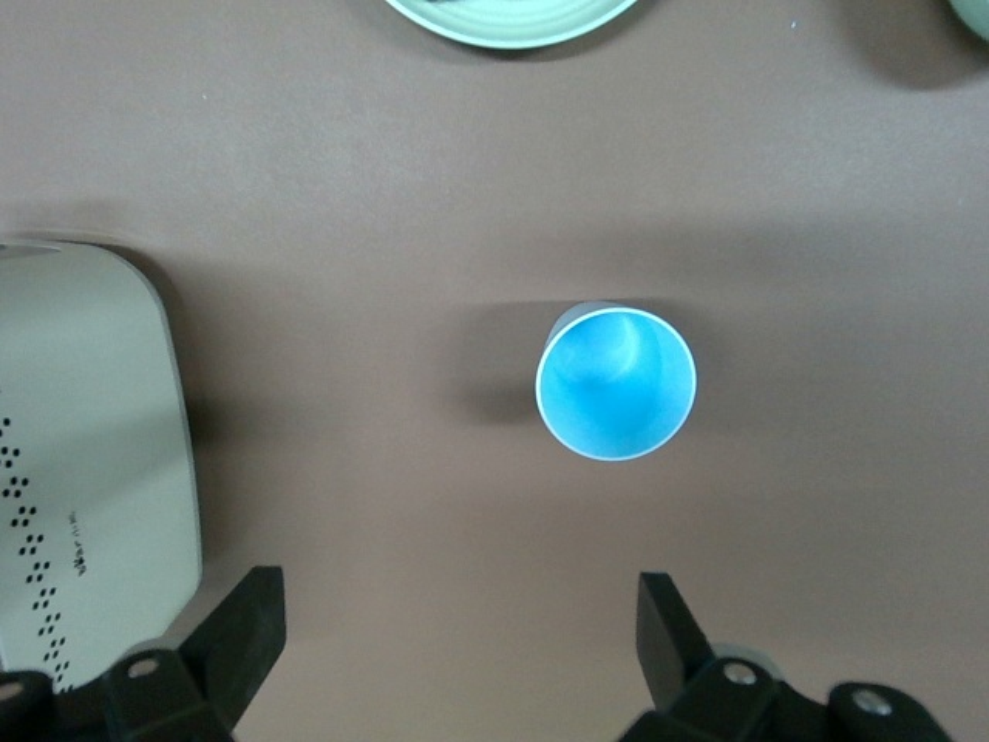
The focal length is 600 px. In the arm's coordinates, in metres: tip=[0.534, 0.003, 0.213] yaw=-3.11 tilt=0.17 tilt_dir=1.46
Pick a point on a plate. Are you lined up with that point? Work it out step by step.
Plate: pixel (496, 23)
Where the gripper would land: (490, 389)
Error right in the image ~ 0.009 m
Error up in the image ~ 0.201 m
Image right, in the arm's axes = (cos(yaw), sin(yaw)) = (cos(-3.11), sin(-3.11)) = (-1.000, -0.032)
Image up, in the arm's axes = (-sin(yaw), cos(yaw)) = (0.032, -1.000)
Move = error right * image right + error up * image up = 0.009 * (-1.000, -0.032) + 0.201 * (0.032, -1.000) = (-0.003, -0.201) m
Target = tip + move = (0.534, 0.003) + (-0.003, -0.201) = (0.531, -0.198) m
Distance to move = sqrt((-0.003)**2 + (-0.201)**2) = 0.201 m
Lined up (within 0.02 m)? 0.201 >= 0.02, so no
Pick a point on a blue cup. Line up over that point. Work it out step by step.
Blue cup: pixel (615, 377)
Where the gripper would land: (490, 389)
Error right in the image ~ 0.076 m
Error up in the image ~ 0.008 m
Image right, in the arm's axes = (cos(yaw), sin(yaw)) = (cos(-3.11), sin(-3.11)) = (-1.000, -0.032)
Image up, in the arm's axes = (-sin(yaw), cos(yaw)) = (0.032, -1.000)
Move = error right * image right + error up * image up = 0.076 * (-1.000, -0.032) + 0.008 * (0.032, -1.000) = (-0.076, -0.010) m
Target = tip + move = (0.534, 0.003) + (-0.076, -0.010) = (0.458, -0.007) m
Distance to move = sqrt((-0.076)**2 + (-0.010)**2) = 0.077 m
Lined up before the move (within 0.02 m)? 0.077 >= 0.02, so no
